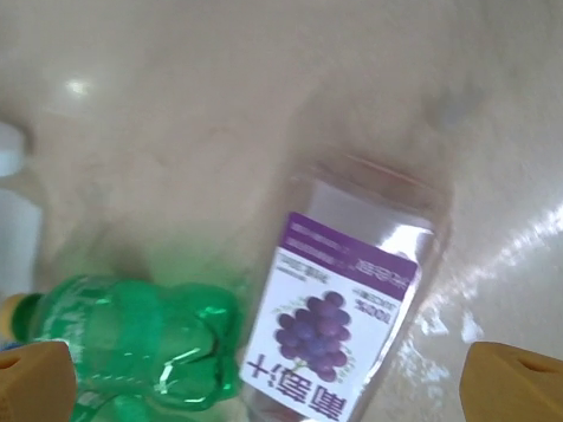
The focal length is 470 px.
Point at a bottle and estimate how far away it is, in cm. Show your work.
Pixel: (140, 338)
Edges: (114, 393), (123, 280)
Apparent size = sqrt((123 - 114)**2 + (393 - 280)**2) = 113 px
True size ~ 5.7 cm
Distance = focal length * true size / apparent size = 470 * 5.7 / 113 = 23.7 cm
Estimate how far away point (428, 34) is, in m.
0.18
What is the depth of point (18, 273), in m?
0.30
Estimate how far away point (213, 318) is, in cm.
22.6
